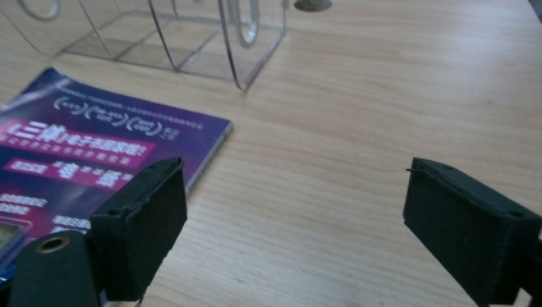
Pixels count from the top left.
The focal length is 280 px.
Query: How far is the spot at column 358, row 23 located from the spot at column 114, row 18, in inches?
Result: 12.5 inches
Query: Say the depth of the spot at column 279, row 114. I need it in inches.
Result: 8.9 inches
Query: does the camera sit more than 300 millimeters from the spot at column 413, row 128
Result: nope
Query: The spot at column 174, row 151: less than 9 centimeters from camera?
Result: nope
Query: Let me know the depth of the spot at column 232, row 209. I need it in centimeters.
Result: 17.2 centimeters
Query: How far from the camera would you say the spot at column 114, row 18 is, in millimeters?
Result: 371 millimeters
